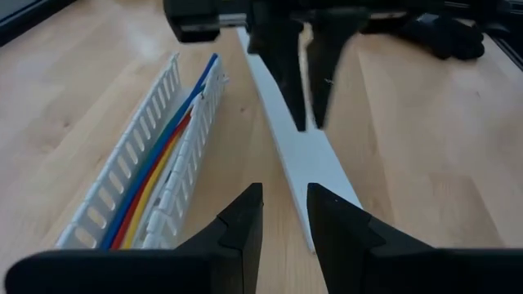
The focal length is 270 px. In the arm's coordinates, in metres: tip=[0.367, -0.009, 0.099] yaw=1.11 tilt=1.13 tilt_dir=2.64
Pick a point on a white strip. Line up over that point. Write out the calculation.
White strip: at (311, 164)
Spot straight below the gripper: (265, 276)
Gap right in the image ≈ 0.042 m
Gap up in the image ≈ 0.098 m
Image right, in the arm's axes = (cos(yaw), sin(yaw)) = (cos(1.11), sin(1.11)) = (0.445, 0.896)
Image up, in the arm's axes = (-sin(yaw), cos(yaw)) = (-0.896, 0.445)
Move = gap right × image right + gap up × image up = 0.042 × (0.445, 0.896) + 0.098 × (-0.896, 0.445) = (-0.069, 0.081) m
Goal = tip + move = (0.367, -0.009) + (-0.069, 0.081) = (0.298, 0.072) m
Length of the move = √((-0.069)² + 0.081²) = 0.106 m
Lined up before the move (within 0.02 m)? 0.106 ≥ 0.02, so no
